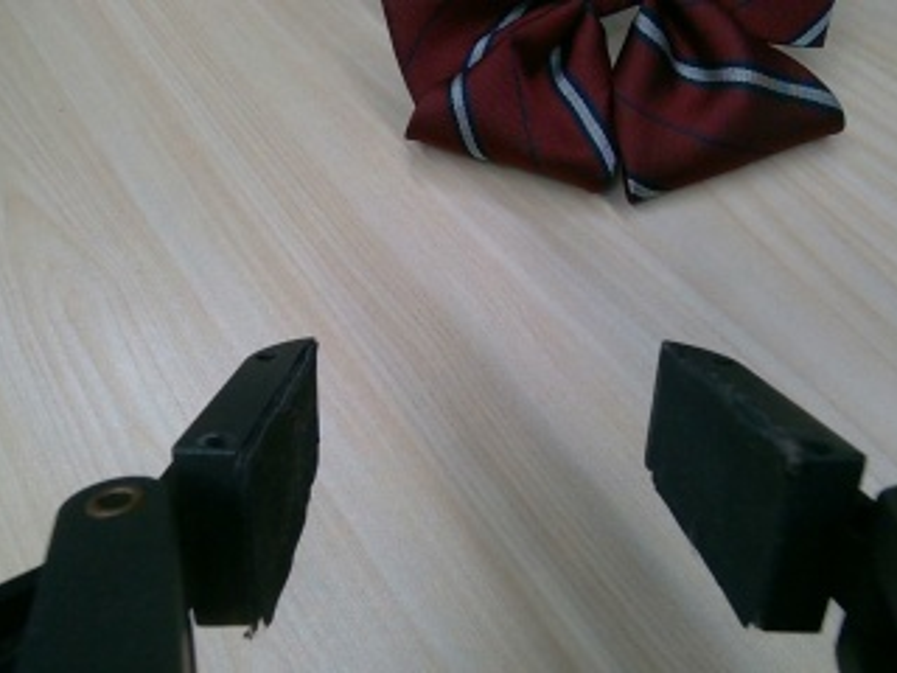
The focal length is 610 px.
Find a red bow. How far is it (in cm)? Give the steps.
Position in the image: (704, 102)
Endpoints: (416, 100), (836, 100)
Size in the image = 836 − 416 = 420 px
Physical size ≈ 12.1 cm
Distance from the camera = focal length × physical size / size in the image = 610 × 12.1 / 420 = 17.6 cm
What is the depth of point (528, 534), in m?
0.164
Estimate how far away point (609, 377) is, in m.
0.173
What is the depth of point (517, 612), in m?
0.158
